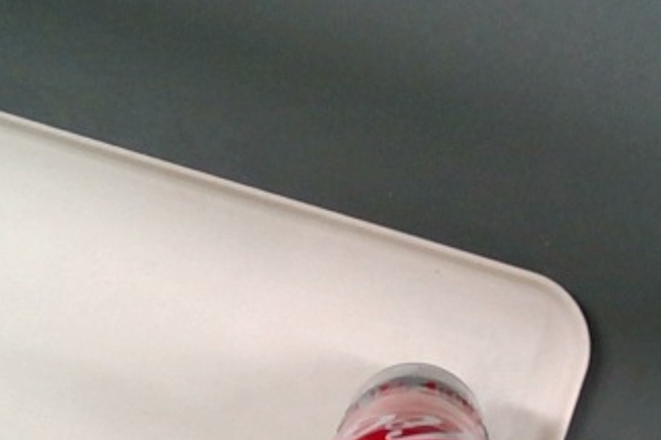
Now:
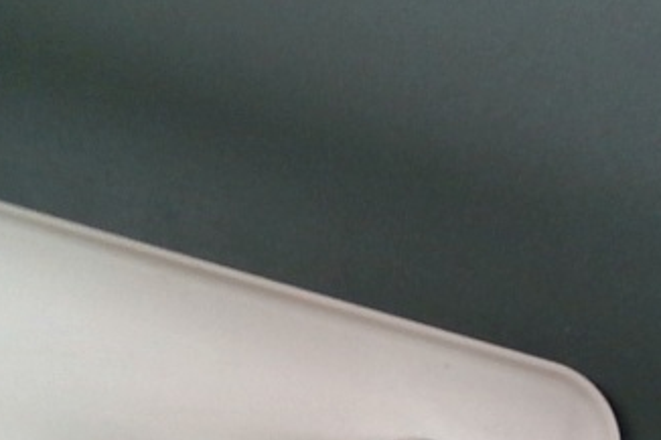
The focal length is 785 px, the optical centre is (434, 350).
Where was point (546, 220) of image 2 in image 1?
[529, 145]
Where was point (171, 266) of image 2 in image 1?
[188, 183]
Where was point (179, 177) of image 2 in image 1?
[194, 100]
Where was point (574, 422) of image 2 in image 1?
[550, 327]
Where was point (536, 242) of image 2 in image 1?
[520, 165]
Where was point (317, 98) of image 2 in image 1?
[322, 28]
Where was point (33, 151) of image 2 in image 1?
[57, 73]
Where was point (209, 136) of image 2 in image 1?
[222, 62]
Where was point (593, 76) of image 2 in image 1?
[575, 12]
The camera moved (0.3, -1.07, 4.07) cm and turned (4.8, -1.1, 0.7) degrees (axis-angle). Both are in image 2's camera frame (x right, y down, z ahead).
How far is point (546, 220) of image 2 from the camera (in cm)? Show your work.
In image 1: (529, 145)
Lens distortion: small
With the camera's turn undone = (529, 145) rotated by (-4.8, 1.1, -0.7) degrees = (540, 212)
Parallax in y = 212 - 220 = -8 px, too small to triangulate
Estimated depth ~ 32.3 cm
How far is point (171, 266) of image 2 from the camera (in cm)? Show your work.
In image 1: (188, 183)
Lens distortion: small
With the camera's turn undone = (188, 183) rotated by (-4.8, 1.1, -0.7) degrees = (206, 254)
Parallax in x = 206 - 171 = 35 px
Pixels from centre = 206 - 434 = -228 px
Depth = (focal length * move right - pixels from centre * move ahead) / parallax = (785 * 0.3 - (-228) * 4.07) / 35 = (235.5 - (-927.96)) / 35 = 1163.46 / 35 = 33.2 cm
